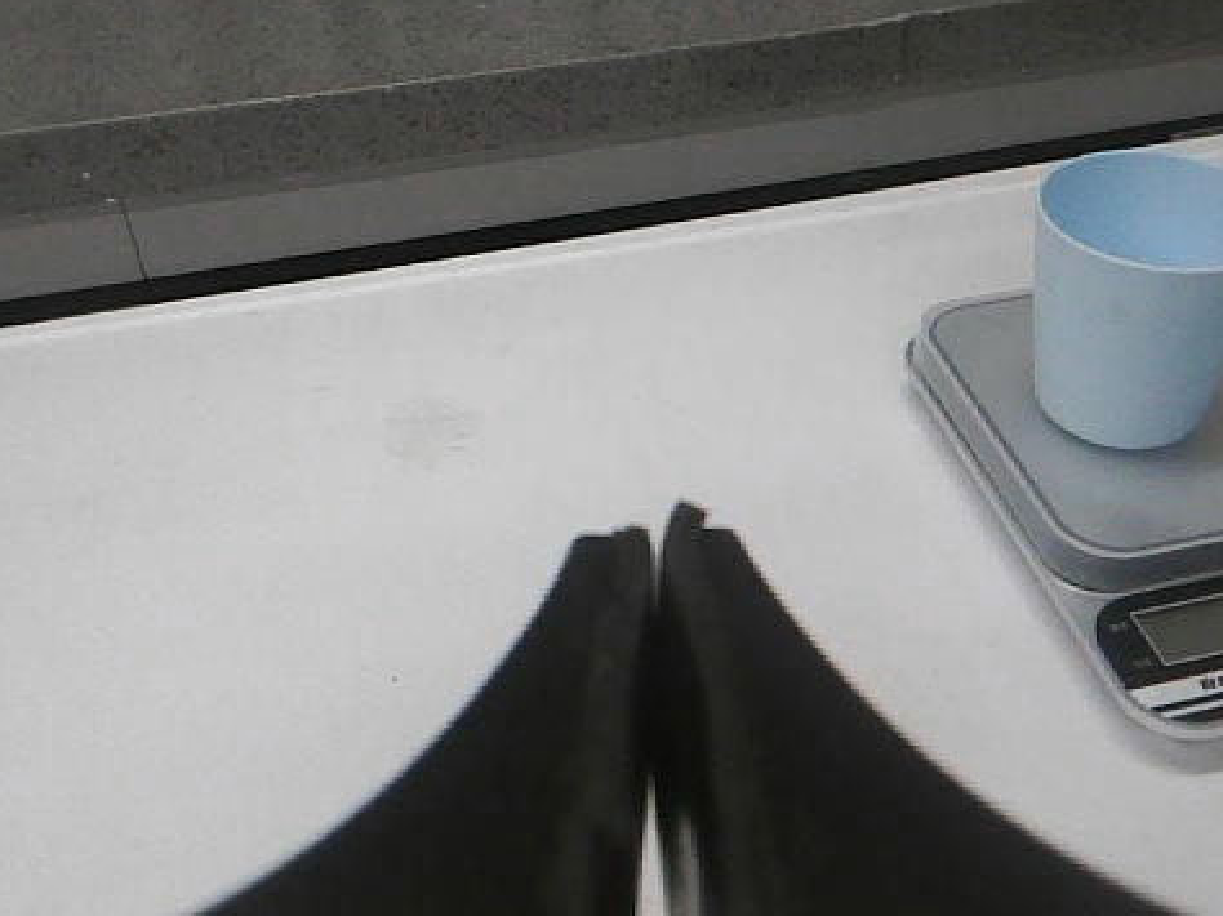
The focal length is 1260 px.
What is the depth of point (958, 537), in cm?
46.2
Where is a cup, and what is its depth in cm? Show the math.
Pixel: (1157, 243)
Edges: (1086, 440), (1179, 158)
Size in pixels = sqrt((1179 - 1086)**2 + (440 - 158)**2) = 297 px
Actual size ~ 10.2 cm
Distance = focal length * actual size / size in pixels = 1260 * 10.2 / 297 = 43.3 cm
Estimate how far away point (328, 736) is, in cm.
40.2
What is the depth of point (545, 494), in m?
0.490
